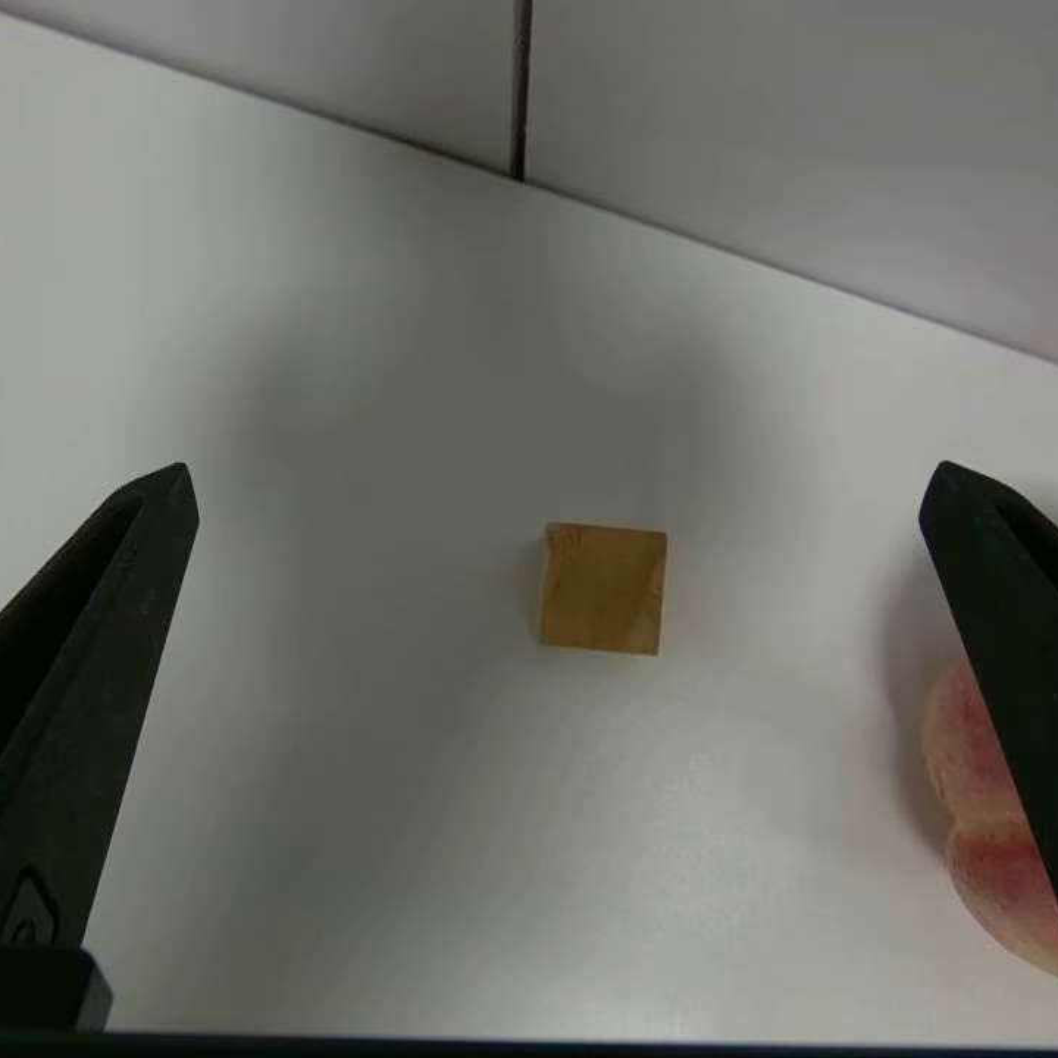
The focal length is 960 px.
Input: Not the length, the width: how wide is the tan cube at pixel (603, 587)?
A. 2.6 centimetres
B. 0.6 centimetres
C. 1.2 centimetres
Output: A
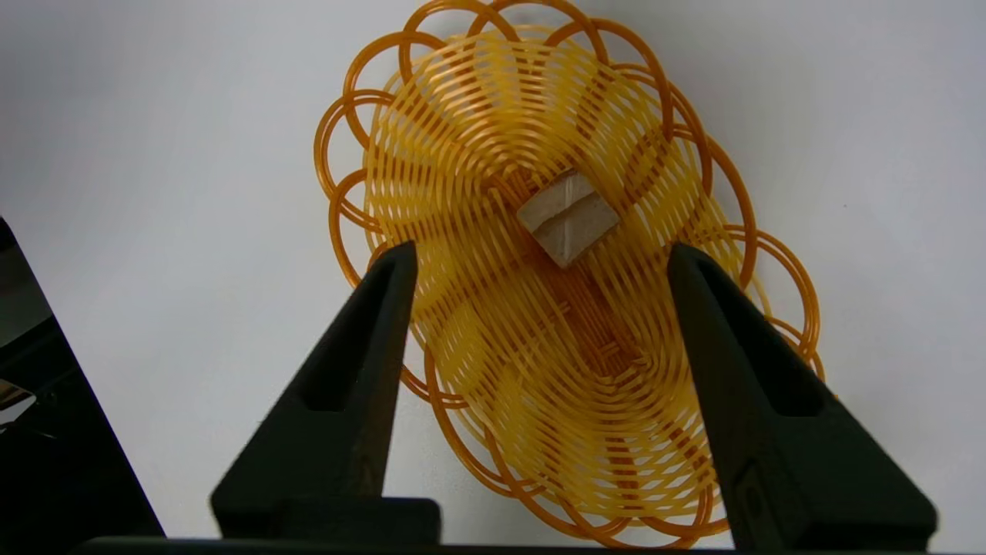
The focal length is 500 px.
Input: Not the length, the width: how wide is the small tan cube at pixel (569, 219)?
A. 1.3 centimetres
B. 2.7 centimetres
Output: B
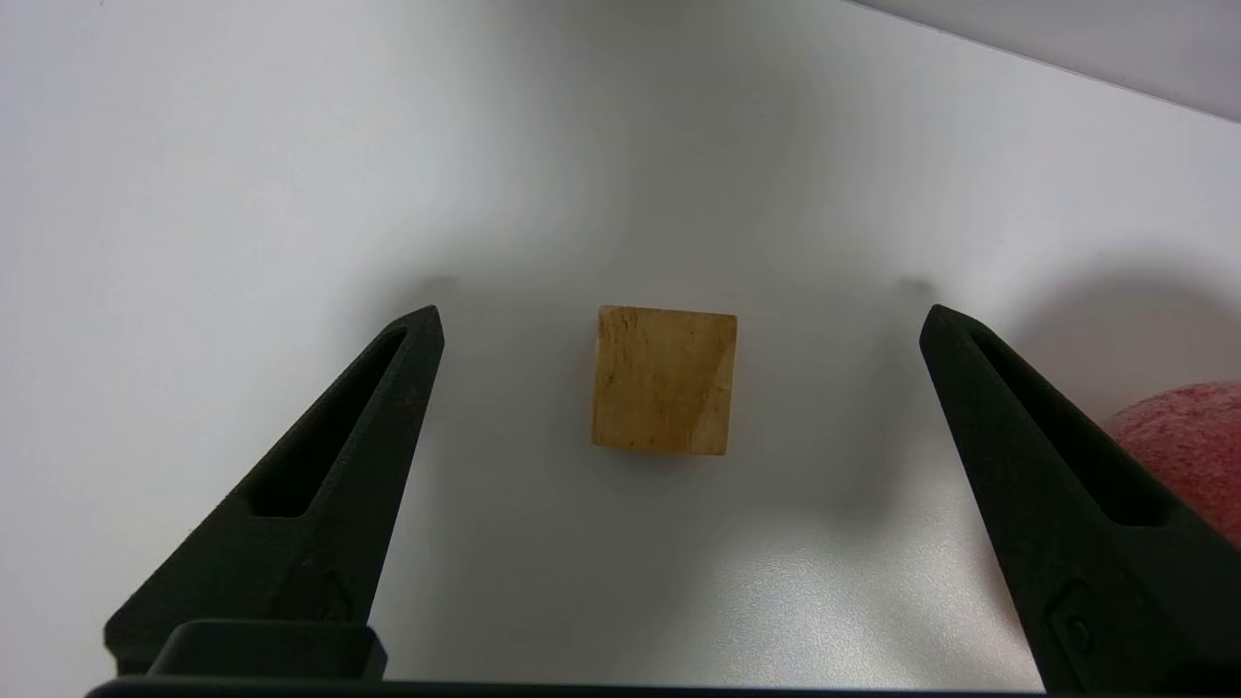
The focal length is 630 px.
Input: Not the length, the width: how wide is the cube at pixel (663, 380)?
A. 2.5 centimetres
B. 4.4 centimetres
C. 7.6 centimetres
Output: A
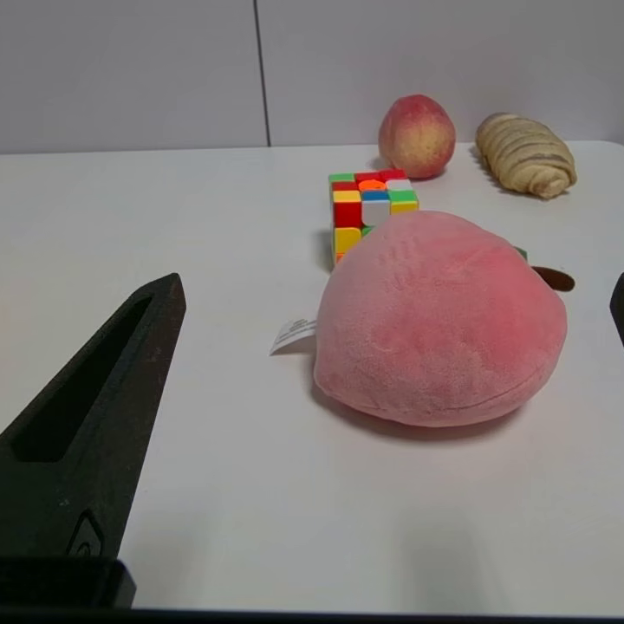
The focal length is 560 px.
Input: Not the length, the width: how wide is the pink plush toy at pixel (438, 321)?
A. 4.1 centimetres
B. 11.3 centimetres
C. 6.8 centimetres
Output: B
